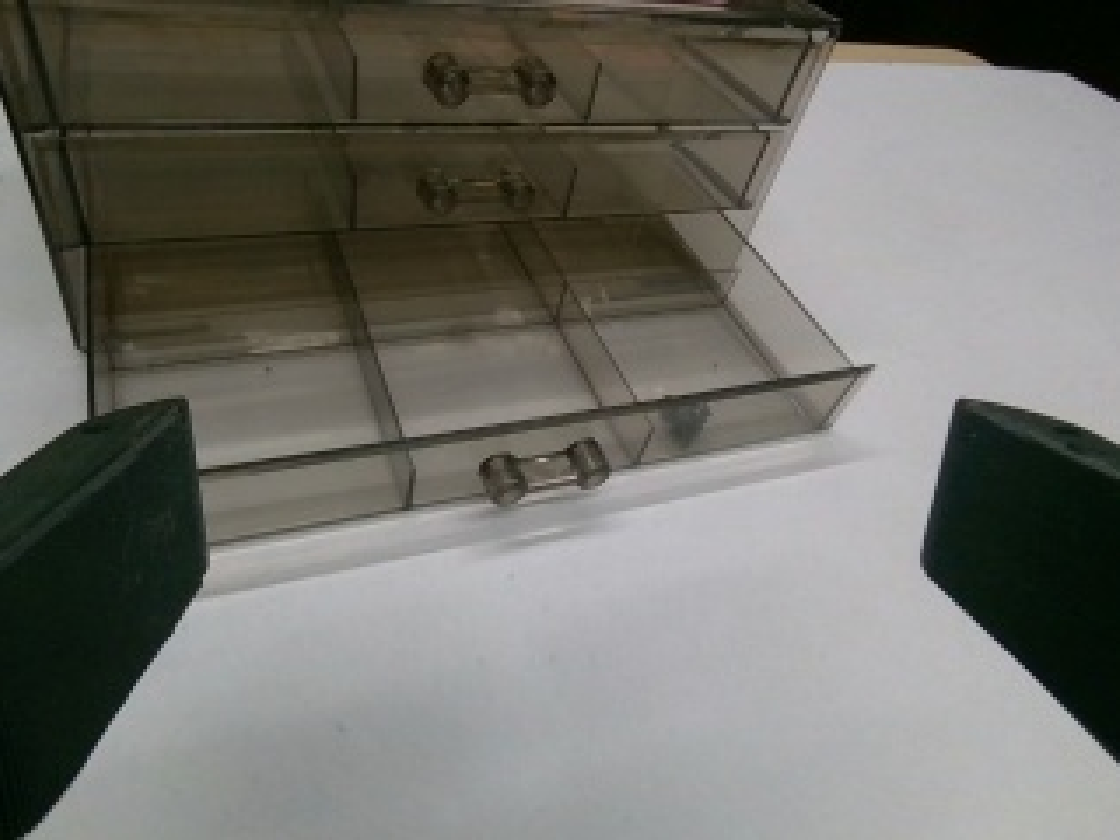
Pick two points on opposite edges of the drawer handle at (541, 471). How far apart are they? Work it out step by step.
Actual size ≈ 3.3 cm
Endpoints: (486, 484), (602, 458)
Size in pixels = √((602 − 486)² + (484 − 458)²) = 119 px
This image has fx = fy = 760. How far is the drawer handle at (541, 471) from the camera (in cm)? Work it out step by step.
Distance from the camera = focal length × actual size / size in pixels = 760 × 3.3 / 119 = 21.1 cm
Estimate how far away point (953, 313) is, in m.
0.327
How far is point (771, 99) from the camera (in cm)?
25.1
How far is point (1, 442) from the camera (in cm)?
20.4
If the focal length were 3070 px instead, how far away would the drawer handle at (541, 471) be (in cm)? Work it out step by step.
Distance from the camera = focal length × actual size / size in pixels = 3070 × 3.3 / 119 = 85.1 cm
